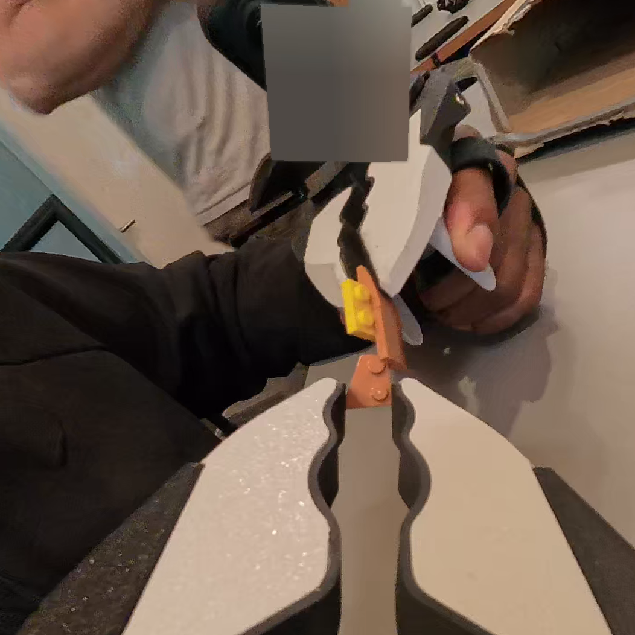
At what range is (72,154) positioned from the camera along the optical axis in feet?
9.115

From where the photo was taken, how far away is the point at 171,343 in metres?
0.413

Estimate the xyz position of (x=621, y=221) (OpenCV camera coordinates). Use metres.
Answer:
(0.178, -0.052, 0.285)

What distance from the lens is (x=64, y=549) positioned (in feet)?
0.777

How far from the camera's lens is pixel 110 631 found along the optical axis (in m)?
0.060

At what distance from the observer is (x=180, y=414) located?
0.359m

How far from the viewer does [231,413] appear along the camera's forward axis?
1.580 feet

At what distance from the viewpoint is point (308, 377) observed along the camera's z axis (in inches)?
15.62

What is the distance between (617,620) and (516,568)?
15mm

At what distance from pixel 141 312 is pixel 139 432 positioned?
0.117 m

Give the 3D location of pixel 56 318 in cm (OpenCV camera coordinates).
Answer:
(-17.0, 0.8, 34.7)

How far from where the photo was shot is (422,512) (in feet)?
0.254

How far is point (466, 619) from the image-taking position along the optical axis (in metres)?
0.057

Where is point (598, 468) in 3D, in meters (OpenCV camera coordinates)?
(0.110, 0.060, 0.171)
